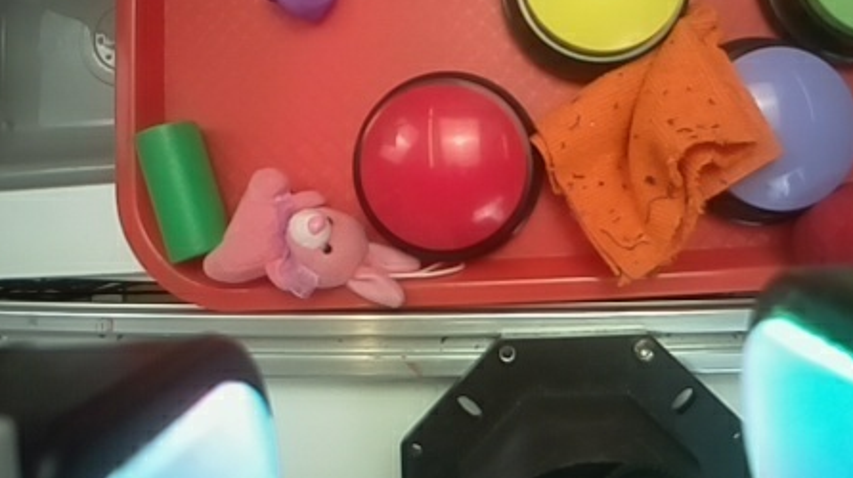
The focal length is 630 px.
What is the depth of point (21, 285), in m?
0.29
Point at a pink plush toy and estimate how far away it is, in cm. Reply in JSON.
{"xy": [297, 247], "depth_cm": 26.6}
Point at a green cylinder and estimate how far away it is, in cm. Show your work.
Position in the image: (178, 190)
Edges: (163, 125), (203, 257)
Size in the image = √((203 - 163)² + (257 - 125)²) = 138 px
Physical size ≈ 6.1 cm
Distance = focal length · physical size / size in the image = 630 · 6.1 / 138 = 27.8 cm
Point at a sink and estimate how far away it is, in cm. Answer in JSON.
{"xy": [20, 44], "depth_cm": 30.6}
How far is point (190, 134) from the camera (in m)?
0.28
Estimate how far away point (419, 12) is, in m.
0.30
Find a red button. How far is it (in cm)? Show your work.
Position in the image: (444, 161)
Edges: (445, 75), (445, 259)
Size in the image = 259 - 75 = 184 px
Physical size ≈ 8.0 cm
Distance = focal length · physical size / size in the image = 630 · 8.0 / 184 = 27.4 cm
